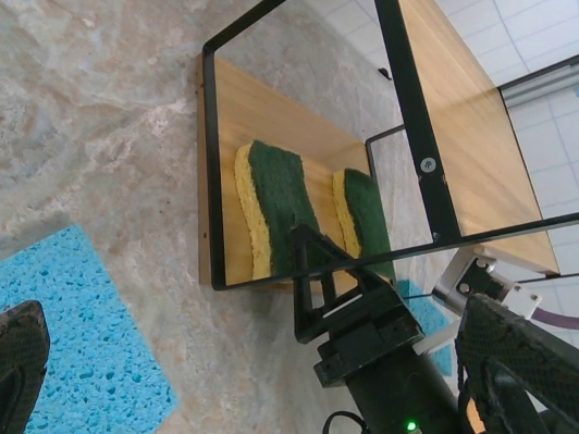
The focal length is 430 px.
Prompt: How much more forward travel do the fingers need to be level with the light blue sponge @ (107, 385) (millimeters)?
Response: about 74 mm

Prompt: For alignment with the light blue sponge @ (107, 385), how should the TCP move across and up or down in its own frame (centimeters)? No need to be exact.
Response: 7 cm to the left, then 12 cm down

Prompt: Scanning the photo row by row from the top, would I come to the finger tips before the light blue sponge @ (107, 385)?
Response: yes

